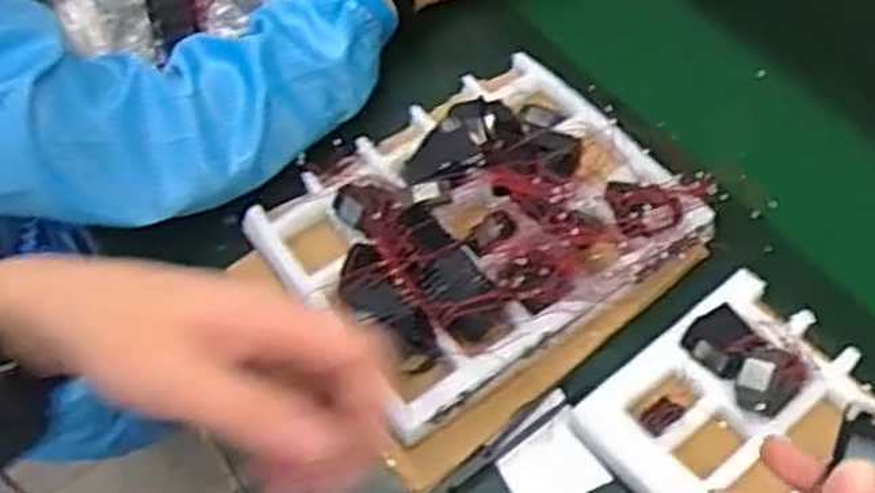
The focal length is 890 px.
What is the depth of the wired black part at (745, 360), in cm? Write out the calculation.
Endpoints: (698, 317), (787, 405)
Actual size ≈ 7.4 cm
Apparent size = sqrt((787 - 698)^2 + (405 - 317)^2) = 125 px
Depth = focal length * actual size / apparent size = 890 * 7.4 / 125 = 52.7 cm
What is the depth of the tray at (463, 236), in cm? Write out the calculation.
Endpoints: (391, 416), (709, 206)
Actual size ≈ 25.5 cm
Apparent size = sqrt((709 - 391)^2 + (416 - 206)^2) = 381 px
Depth = focal length * actual size / apparent size = 890 * 25.5 / 381 = 59.6 cm
